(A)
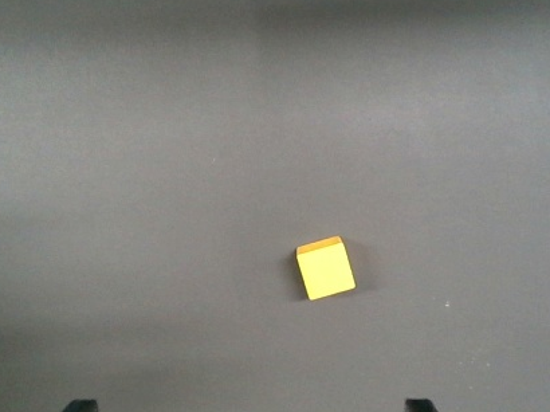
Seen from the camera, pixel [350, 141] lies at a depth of 57.7 cm.
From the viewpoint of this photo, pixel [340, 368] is 59.8 cm away.
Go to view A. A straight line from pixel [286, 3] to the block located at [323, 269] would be 28.7 cm long.
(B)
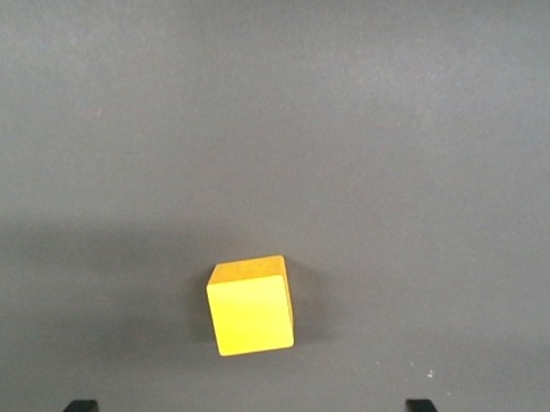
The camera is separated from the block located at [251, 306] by 32.9 cm.
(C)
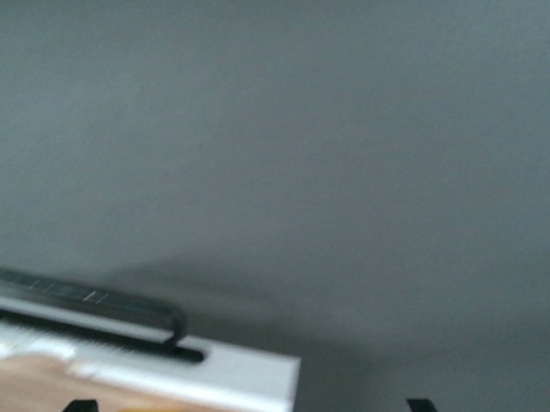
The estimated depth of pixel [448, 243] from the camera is 47.7 cm.
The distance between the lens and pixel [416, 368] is 49.0 cm.
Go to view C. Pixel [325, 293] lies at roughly 49.0 cm from the camera.
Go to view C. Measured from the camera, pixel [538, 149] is 46.3 cm away.
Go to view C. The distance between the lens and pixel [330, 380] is 49.7 cm.
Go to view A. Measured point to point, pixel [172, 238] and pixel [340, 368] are 24.6 cm apart.
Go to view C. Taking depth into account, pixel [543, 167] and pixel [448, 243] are 10.7 cm apart.
